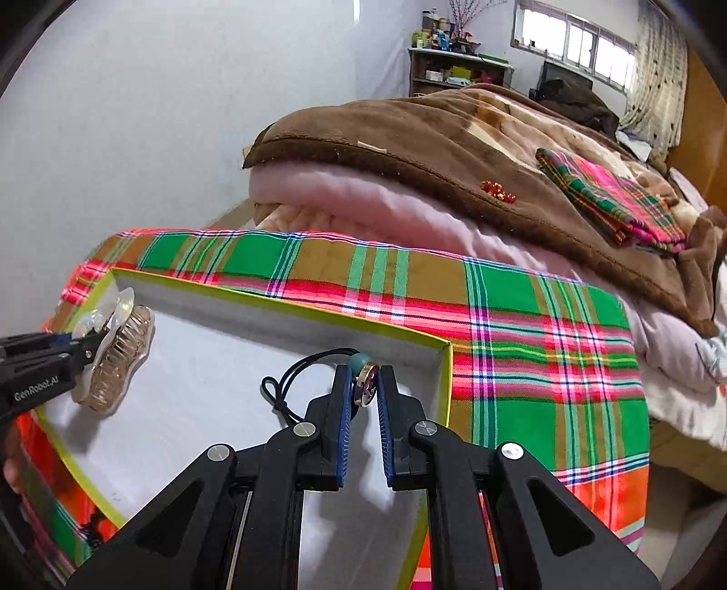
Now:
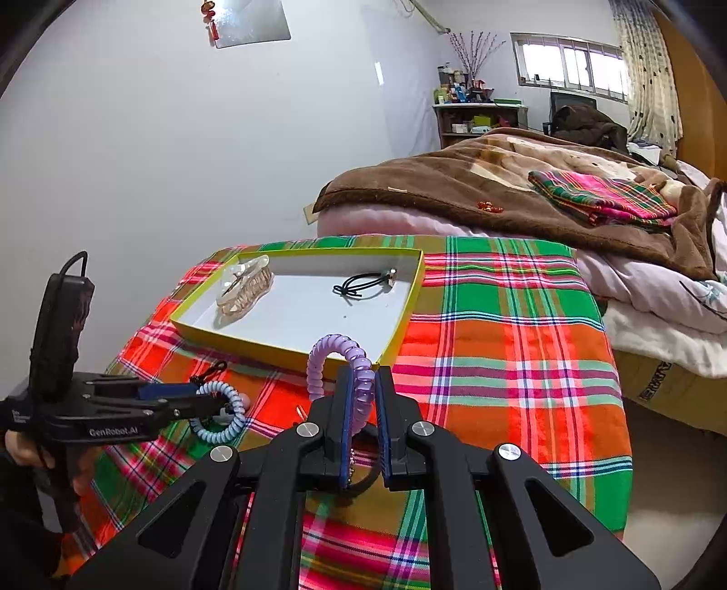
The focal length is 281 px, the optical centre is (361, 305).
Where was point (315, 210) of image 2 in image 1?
[246, 163]
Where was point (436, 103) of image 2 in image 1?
[414, 47]
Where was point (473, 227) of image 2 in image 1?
[482, 223]
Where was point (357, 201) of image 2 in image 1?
[308, 158]
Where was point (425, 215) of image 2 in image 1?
[413, 194]
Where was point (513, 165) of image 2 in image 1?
[515, 133]
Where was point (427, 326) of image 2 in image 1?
hidden
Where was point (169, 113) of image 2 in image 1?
out of view
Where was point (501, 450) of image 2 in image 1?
on the gripper
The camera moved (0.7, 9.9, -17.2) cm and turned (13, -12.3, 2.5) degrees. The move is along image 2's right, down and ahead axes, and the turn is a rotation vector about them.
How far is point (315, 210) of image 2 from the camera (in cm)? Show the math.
In image 1: (246, 163)
Lens distortion: too large to triangulate
Depth by eye ≈ 62.4 cm
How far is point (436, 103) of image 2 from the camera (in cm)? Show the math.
In image 1: (414, 47)
Lens distortion: too large to triangulate
Depth by eye ≈ 179.9 cm
